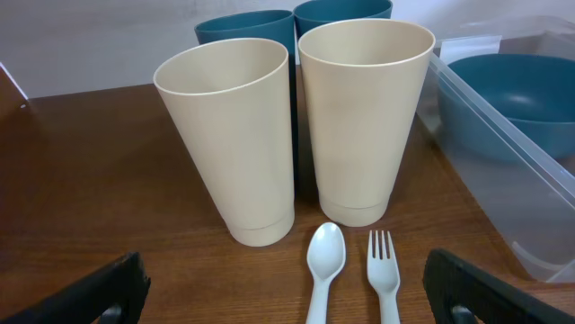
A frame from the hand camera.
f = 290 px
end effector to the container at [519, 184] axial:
10.5 centimeters
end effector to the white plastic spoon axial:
12.6 centimeters
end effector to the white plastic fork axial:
11.1 centimeters
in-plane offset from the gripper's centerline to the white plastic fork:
right 7.9 centimeters, down 11.3 centimeters
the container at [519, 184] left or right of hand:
right
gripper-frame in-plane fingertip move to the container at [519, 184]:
right 16.3 centimeters, down 3.1 centimeters
